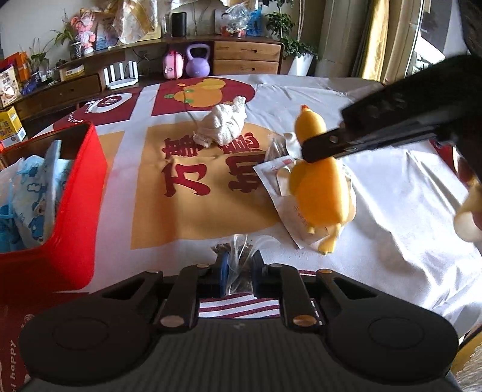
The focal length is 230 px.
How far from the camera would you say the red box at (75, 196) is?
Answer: Its depth is about 15.5 centimeters.
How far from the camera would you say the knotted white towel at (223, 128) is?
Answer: Its depth is about 27.7 centimeters.
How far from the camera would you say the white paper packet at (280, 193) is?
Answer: Its depth is about 22.4 centimeters.
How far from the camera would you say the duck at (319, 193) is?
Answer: Its depth is about 16.4 centimeters.
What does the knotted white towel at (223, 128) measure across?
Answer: 5.1 centimeters
